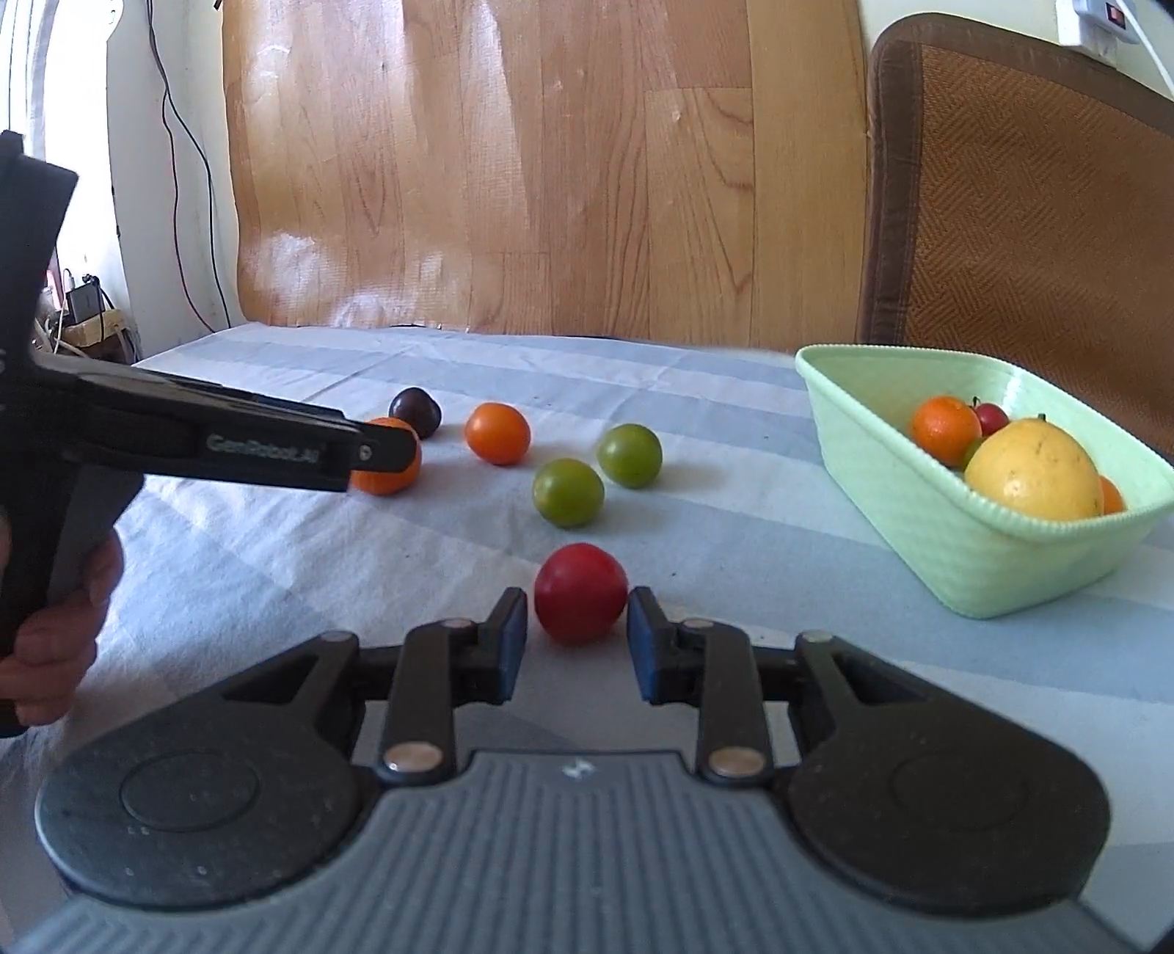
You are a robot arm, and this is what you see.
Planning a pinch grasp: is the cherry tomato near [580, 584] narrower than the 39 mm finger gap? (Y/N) Y
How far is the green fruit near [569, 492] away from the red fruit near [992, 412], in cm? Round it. approximately 25 cm
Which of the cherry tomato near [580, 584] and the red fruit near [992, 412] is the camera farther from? the red fruit
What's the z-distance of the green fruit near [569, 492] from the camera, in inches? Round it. approximately 8 in
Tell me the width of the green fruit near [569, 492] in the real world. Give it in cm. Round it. approximately 3 cm
